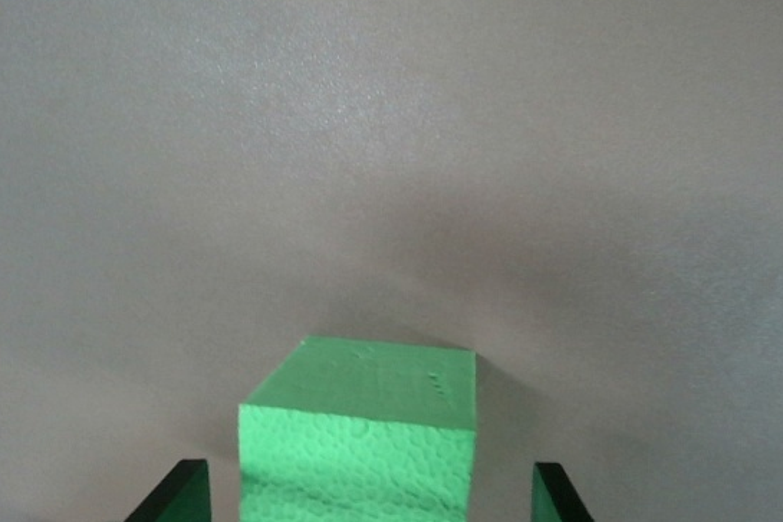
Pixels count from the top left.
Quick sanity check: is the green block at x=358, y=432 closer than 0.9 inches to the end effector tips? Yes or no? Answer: no
